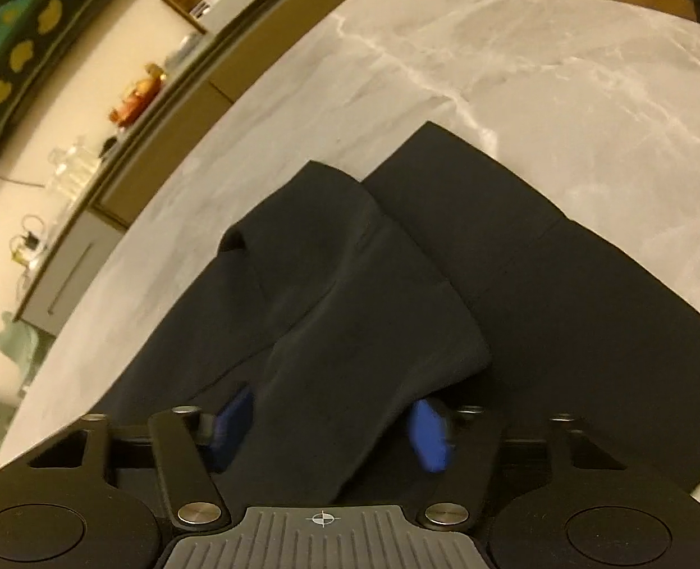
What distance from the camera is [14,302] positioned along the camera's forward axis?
1.626 metres

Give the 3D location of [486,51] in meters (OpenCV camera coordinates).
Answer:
(0.105, -0.176, 0.273)

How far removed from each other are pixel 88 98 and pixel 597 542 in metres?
1.867

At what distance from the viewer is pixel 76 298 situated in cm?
146.1

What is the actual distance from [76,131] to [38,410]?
1.344 metres

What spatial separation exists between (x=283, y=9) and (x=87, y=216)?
0.986 m

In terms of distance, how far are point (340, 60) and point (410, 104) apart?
16.1 cm

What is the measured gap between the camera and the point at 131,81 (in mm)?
1398

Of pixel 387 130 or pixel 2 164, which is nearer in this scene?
pixel 387 130

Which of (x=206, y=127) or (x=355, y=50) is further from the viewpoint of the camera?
(x=206, y=127)

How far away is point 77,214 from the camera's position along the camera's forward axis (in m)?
1.288

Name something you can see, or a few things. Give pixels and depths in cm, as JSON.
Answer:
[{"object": "table", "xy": [543, 72], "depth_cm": 23.1}]

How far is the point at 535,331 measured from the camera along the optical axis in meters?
0.165

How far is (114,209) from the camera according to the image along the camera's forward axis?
1317 millimetres

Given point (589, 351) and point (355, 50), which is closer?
point (589, 351)

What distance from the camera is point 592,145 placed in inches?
7.45

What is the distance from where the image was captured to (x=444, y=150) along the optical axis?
0.252 meters

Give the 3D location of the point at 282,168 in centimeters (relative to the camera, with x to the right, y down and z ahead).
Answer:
(-5.9, -10.4, 36.5)
